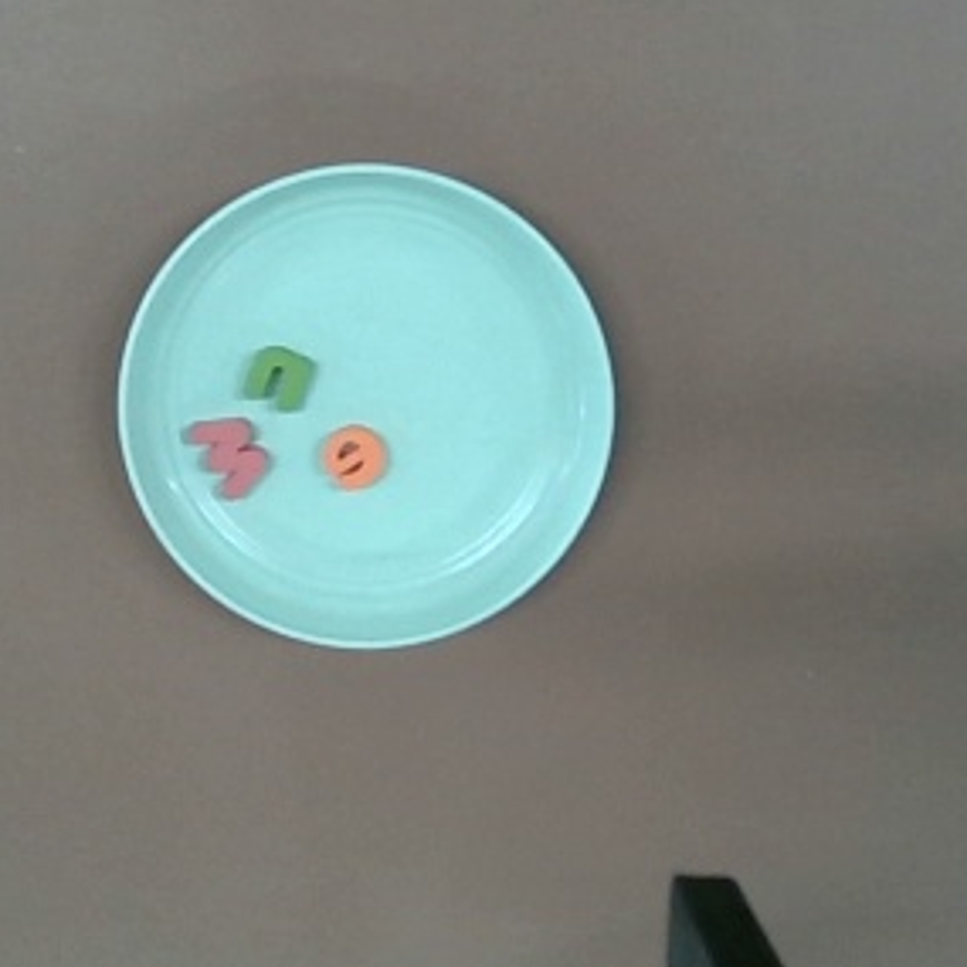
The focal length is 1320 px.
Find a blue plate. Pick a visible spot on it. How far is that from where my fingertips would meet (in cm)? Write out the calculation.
Where the fingertips would meet: pixel (295, 904), depth ~ 16.4 cm
Blue plate: pixel (446, 327), depth ~ 53.8 cm
Forward = object depth - fingertip depth = 53.8 - 16.4 = 37.4 cm
Right of the fingertips ~ 3.7 cm
Down from the fingertips ~ -10.0 cm
Distance = sqrt(forward**2 + right**2 + down**2) = sqrt(37.4**2 + 3.7**2 + (-10.0)**2) = 38.9 cm
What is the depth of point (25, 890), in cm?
60.3
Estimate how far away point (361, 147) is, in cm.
52.9
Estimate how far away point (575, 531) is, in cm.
53.8
